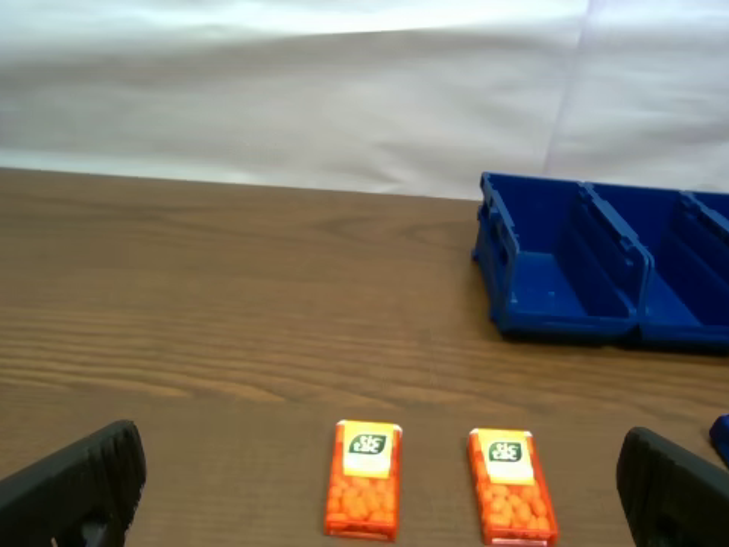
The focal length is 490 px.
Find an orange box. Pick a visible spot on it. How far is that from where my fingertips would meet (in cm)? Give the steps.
Where the fingertips would meet: pixel (371, 457), depth ≈ 9.6 cm
Orange box: pixel (366, 468), depth ≈ 26.8 cm
Ahead = object depth - fingertip depth = 26.8 - 9.6 = 17.2 cm
Right of the fingertips ≈ -0.2 cm
Down from the fingertips ≈ 7.0 cm
Straight-line distance = sqrt(ahead^2 + right^2 + down^2) = sqrt(17.2^2 + (-0.2)^2 + 7.0^2) = 18.6 cm
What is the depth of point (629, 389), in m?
0.351
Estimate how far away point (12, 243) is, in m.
0.459
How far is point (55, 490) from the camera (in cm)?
7.6
